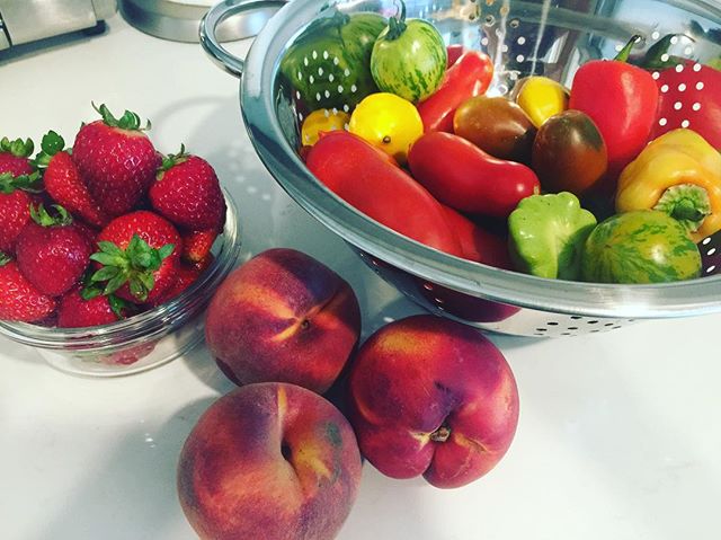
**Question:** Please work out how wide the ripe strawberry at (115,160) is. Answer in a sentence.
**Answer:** The width of the ripe strawberry at (115,160) is 3.8 cm.

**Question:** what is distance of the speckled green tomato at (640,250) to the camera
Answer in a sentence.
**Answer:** The speckled green tomato at (640,250) sits 40.9 cm from the camera.

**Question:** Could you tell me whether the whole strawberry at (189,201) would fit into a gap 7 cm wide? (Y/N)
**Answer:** Y

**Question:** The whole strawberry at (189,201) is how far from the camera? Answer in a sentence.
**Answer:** Relative to the camera, the whole strawberry at (189,201) sits at a depth of 44.8 cm.

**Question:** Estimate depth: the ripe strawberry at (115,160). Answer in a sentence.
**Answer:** In camera coordinates, the ripe strawberry at (115,160) has a depth of 43.9 cm.

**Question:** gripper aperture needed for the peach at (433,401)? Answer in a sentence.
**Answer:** Side to side, the width of the peach at (433,401) is about 7.4 cm.

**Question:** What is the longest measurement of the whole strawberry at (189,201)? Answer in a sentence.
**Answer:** Along its longest axis, the whole strawberry at (189,201) measures 5.1 cm.

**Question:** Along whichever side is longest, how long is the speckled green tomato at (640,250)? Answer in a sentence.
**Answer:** Tip to tip, the speckled green tomato at (640,250) measures about 5.0 cm.

